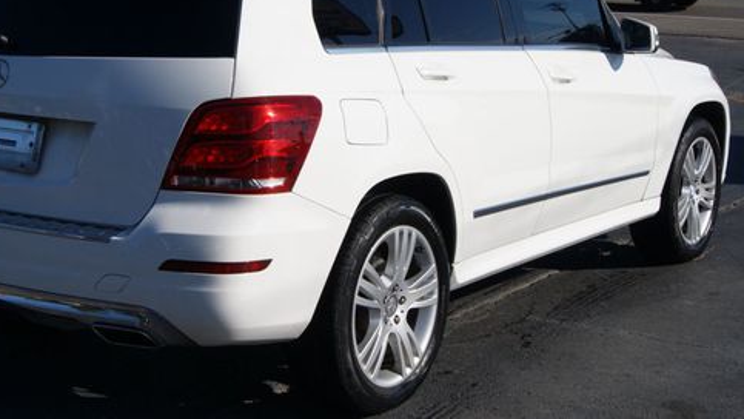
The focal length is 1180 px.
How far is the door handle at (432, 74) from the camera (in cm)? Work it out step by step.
Endpoints: (417, 72), (453, 74)
Physical span ≈ 12.0 cm
Apparent span = √((453 − 417)² + (74 − 72)²) = 36 px
Distance = focal length × physical span ÷ apparent span = 1180 × 12.0 ÷ 36 = 393.3 cm
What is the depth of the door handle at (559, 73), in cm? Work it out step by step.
Endpoints: (547, 73), (575, 76)
Physical span ≈ 10.2 cm
Apparent span = √((575 − 547)² + (76 − 73)²) = 28 px
Distance = focal length × physical span ÷ apparent span = 1180 × 10.2 ÷ 28 = 429.9 cm
